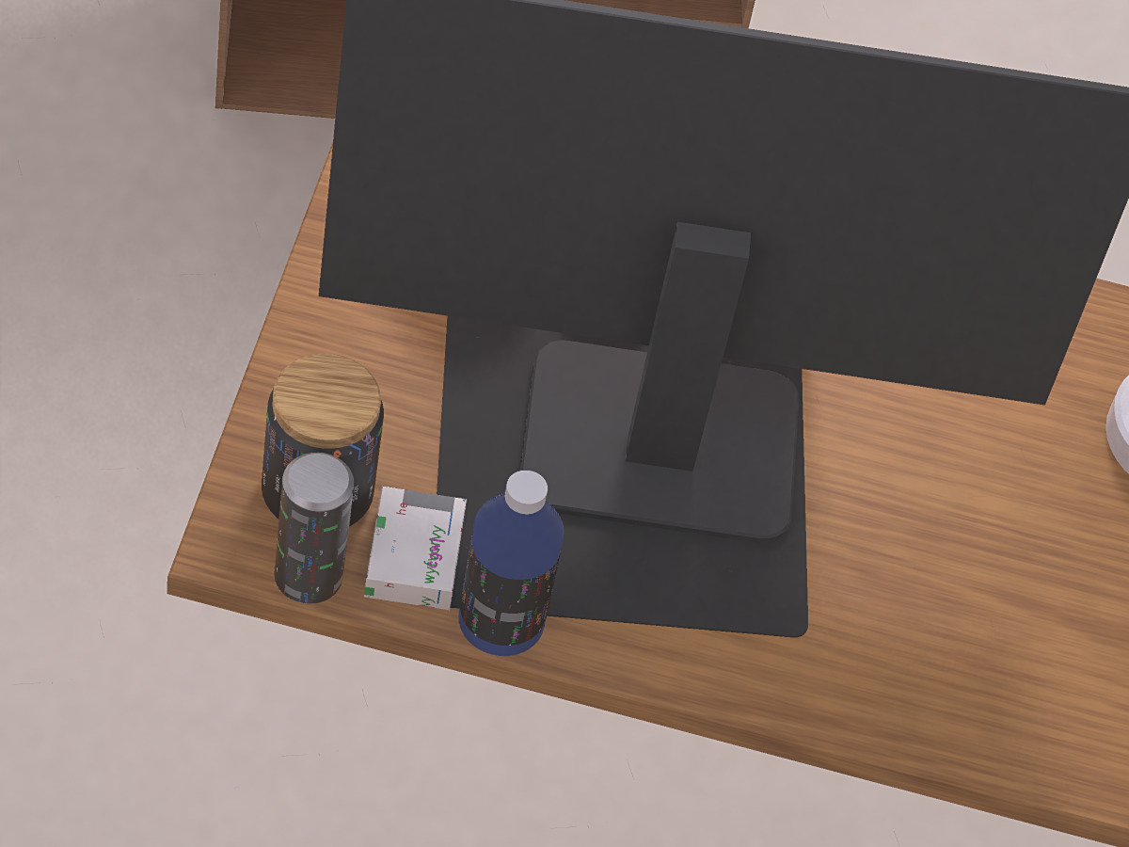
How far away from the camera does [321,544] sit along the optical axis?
238.6 centimetres

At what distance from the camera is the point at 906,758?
2438mm

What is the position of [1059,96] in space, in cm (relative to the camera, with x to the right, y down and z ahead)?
(34.5, -22.7, 221.7)

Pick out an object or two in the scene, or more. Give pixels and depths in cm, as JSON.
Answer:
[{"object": "box", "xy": [415, 548], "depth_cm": 246.3}, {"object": "bottle", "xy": [511, 567], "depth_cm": 235.0}]

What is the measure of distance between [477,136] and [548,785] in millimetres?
1114

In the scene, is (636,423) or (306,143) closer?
(636,423)

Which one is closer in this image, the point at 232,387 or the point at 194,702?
the point at 194,702

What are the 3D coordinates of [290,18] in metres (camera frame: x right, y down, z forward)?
(-0.330, -0.487, 3.837)

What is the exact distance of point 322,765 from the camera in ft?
10.630

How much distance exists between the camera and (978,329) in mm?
2427

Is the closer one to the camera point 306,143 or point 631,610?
point 631,610

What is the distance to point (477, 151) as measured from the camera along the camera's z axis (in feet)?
7.608

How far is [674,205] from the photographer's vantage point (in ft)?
7.698

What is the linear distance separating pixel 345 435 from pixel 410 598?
0.146 meters

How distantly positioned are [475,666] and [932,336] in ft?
1.420

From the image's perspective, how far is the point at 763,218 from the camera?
2.349 m

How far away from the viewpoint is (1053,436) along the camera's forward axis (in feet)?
8.668

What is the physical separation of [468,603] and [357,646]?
925 millimetres
